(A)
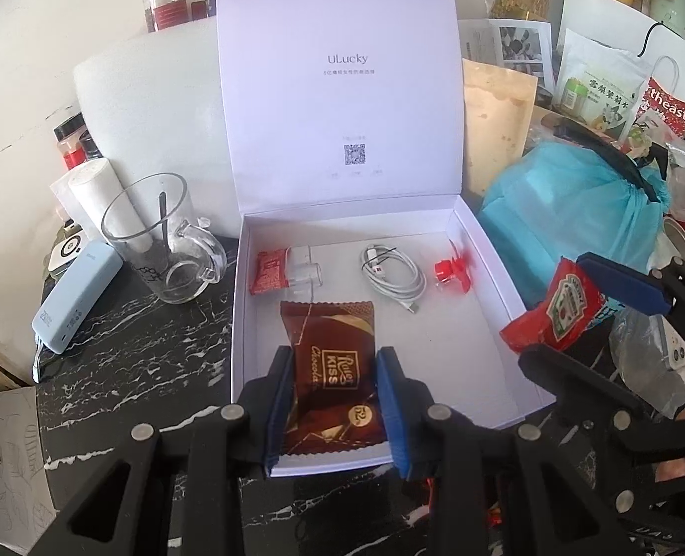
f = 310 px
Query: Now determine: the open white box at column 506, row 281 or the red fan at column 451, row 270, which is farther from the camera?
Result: the red fan
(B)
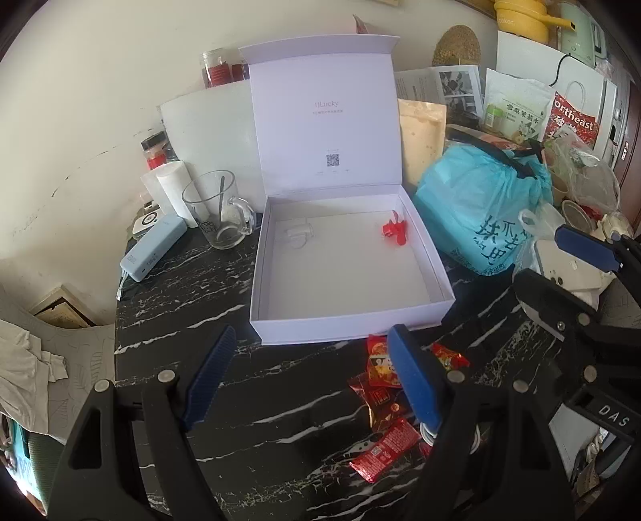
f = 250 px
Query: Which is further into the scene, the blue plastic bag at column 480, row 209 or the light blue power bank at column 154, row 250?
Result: the light blue power bank
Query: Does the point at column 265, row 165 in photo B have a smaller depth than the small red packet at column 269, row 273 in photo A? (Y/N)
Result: N
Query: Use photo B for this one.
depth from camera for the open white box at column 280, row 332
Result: 0.261m
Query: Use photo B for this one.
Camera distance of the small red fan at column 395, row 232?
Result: 0.356m
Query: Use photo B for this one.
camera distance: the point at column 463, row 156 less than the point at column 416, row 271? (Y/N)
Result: Y
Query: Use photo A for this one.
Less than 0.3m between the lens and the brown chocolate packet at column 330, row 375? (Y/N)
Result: Y
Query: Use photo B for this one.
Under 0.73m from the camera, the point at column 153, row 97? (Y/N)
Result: Y
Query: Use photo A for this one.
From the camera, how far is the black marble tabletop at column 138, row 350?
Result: 0.250m
